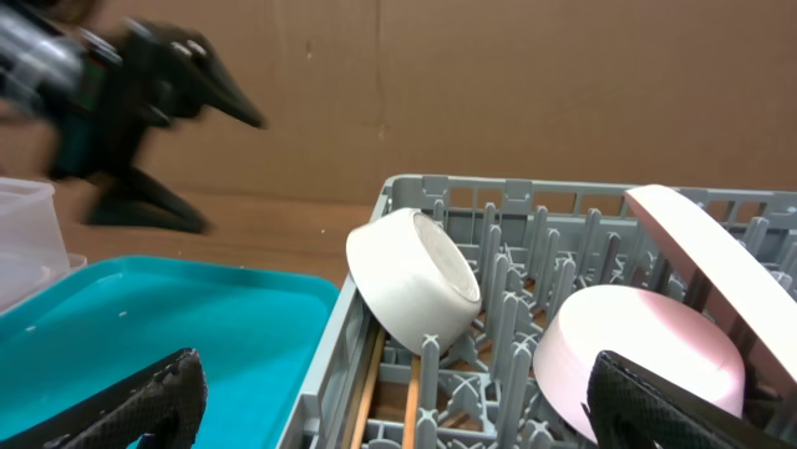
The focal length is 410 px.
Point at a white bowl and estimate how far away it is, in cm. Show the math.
Pixel: (414, 276)
Opposite edges: (375, 223), (455, 338)
Span in pixels = sqrt((455 - 375)^2 + (338 - 223)^2) = 140 px
True span: about 10.0 cm
Depth = focal length * true span / span in pixels = 410 * 10.0 / 140 = 29.3 cm
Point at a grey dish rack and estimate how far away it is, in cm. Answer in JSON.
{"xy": [546, 245], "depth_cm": 40.5}
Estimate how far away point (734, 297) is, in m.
0.192
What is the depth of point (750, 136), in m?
0.519
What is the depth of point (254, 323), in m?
0.388
